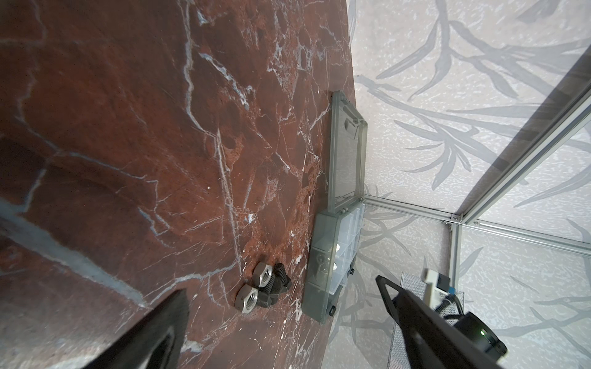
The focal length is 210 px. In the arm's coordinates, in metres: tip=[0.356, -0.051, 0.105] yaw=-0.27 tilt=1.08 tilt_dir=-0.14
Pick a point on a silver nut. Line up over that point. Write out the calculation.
Silver nut: at (247, 297)
Spot straight below the gripper: (162, 241)
Error right in the picture: about 0.062 m
Error up in the picture: about -0.101 m
Picture right, in the arm's axes = (cos(yaw), sin(yaw)) = (cos(-0.27), sin(-0.27)) = (0.964, -0.267)
Picture up, in the arm's axes = (-sin(yaw), cos(yaw)) = (0.267, 0.964)
Move = error right * picture right + error up * picture up = 0.062 * (0.964, -0.267) + (-0.101) * (0.267, 0.964) = (0.033, -0.114) m
New position = tip + move = (0.356, -0.051) + (0.033, -0.114) = (0.389, -0.165) m
Distance to move = sqrt(0.033^2 + (-0.114)^2) = 0.119 m
Lined up before moving (within 0.02 m)? 0.119 >= 0.02, so no
